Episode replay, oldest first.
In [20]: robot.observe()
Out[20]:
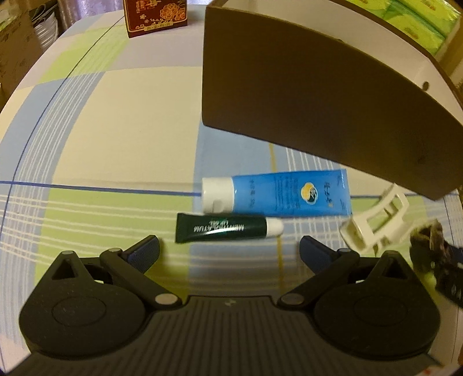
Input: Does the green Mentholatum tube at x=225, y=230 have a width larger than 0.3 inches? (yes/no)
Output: Yes
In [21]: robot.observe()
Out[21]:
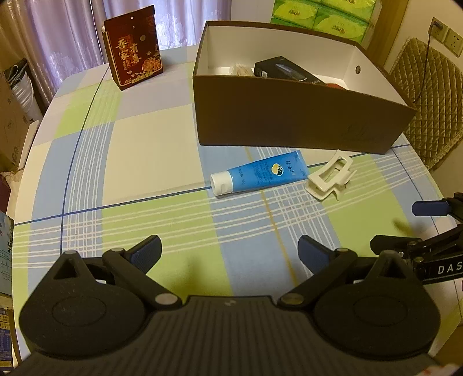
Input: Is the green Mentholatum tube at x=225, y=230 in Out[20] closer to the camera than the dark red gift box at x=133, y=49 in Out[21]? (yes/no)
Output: Yes
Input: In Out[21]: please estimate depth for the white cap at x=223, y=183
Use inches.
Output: 10.3 inches
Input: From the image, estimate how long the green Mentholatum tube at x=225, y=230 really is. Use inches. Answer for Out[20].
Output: 3.3 inches
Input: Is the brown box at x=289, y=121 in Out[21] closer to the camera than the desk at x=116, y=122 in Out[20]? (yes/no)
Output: No
